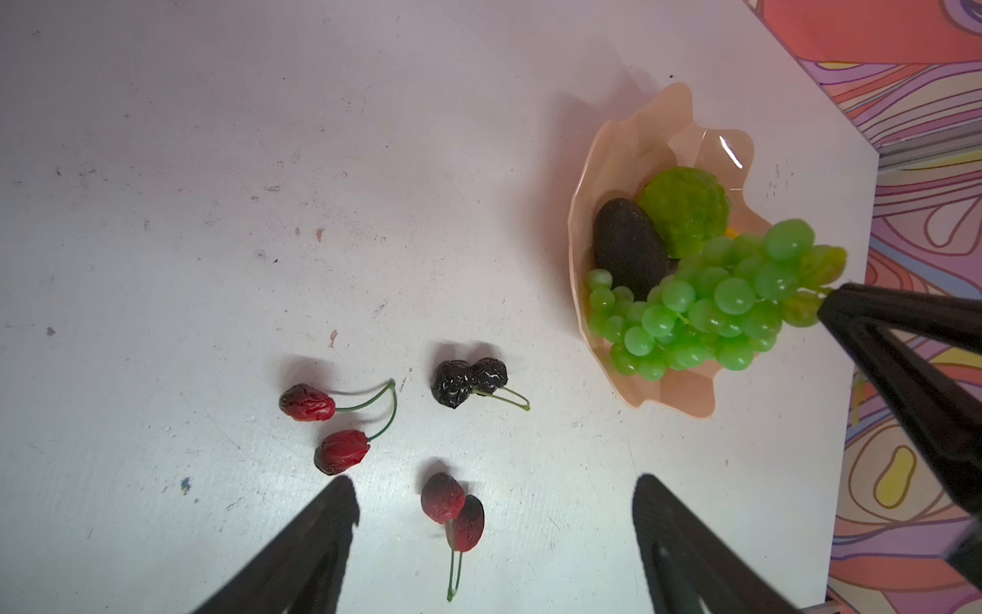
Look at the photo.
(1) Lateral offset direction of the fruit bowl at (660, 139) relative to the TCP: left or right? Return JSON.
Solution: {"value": "right"}
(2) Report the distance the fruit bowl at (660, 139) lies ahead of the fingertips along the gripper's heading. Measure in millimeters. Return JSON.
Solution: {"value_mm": 268}
